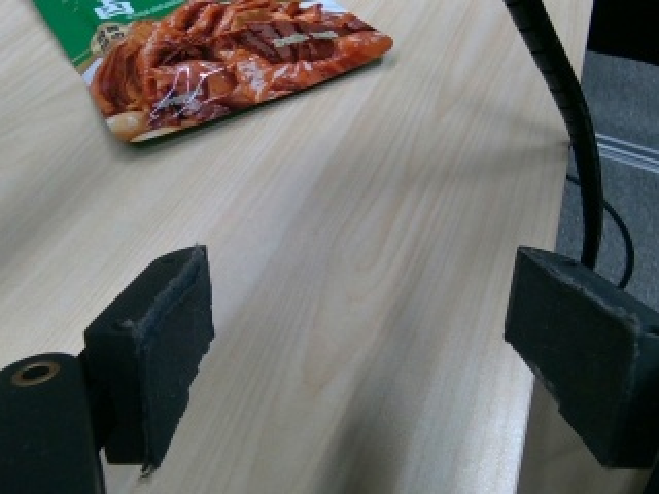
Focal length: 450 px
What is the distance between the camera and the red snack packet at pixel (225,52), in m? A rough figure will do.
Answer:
0.24 m.
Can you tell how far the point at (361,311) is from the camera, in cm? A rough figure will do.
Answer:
17 cm.
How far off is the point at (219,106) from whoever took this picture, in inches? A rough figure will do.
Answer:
9 in.
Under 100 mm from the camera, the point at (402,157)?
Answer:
No.
